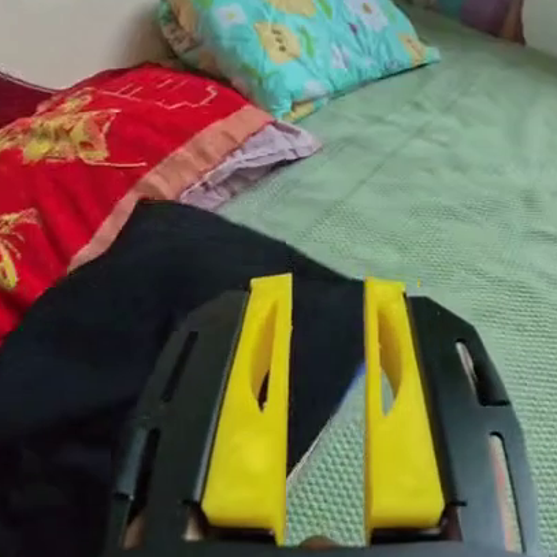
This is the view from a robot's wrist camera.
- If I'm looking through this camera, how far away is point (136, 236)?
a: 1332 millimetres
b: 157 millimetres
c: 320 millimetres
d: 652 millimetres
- c
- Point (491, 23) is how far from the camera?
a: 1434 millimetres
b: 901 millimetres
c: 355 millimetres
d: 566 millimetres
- b
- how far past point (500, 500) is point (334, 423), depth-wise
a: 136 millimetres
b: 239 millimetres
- b
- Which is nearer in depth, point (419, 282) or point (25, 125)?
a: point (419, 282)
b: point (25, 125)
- a
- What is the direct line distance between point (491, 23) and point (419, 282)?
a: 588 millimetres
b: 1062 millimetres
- b
